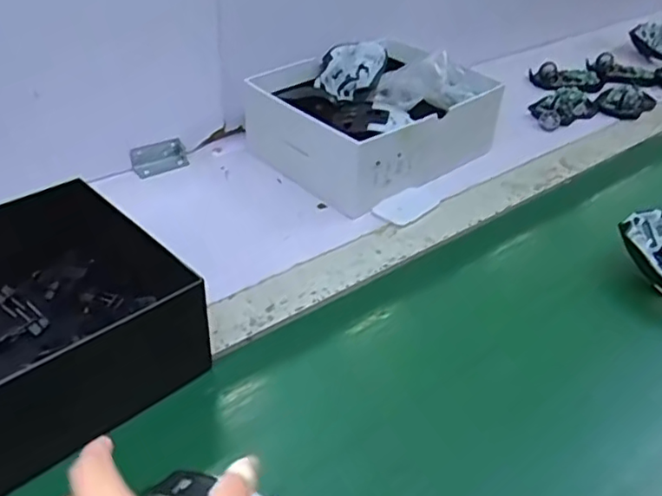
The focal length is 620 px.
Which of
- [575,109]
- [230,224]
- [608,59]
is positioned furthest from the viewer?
[608,59]

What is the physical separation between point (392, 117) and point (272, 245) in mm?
200

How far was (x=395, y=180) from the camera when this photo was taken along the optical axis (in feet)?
2.125

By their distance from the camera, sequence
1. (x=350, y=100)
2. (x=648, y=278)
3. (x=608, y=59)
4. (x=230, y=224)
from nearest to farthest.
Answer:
(x=648, y=278) < (x=230, y=224) < (x=350, y=100) < (x=608, y=59)

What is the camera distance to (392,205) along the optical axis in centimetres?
65.2

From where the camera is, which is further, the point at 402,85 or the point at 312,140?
the point at 402,85

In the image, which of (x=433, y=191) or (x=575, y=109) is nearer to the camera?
(x=433, y=191)

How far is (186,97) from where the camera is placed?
71.3 centimetres

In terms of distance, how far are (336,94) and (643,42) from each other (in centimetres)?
67.0

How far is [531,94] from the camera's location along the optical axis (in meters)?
0.924

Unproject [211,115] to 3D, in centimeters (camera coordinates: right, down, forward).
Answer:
(-14.2, -15.6, 73.2)

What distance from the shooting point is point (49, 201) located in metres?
0.522

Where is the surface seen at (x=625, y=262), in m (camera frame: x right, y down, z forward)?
(0.275, 0.013, 0.578)

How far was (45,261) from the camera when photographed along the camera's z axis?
20.97 inches

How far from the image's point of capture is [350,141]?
1.956 ft

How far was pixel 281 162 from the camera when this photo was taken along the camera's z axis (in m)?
0.689

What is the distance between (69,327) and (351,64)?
0.476 metres

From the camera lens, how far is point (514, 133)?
0.838m

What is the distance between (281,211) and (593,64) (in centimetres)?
65.7

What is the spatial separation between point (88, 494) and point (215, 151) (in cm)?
53.3

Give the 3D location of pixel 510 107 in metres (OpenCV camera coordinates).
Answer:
(0.265, -0.207, 0.914)

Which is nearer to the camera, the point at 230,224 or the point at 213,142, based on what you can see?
the point at 230,224

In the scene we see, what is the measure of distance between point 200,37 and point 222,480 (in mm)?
548
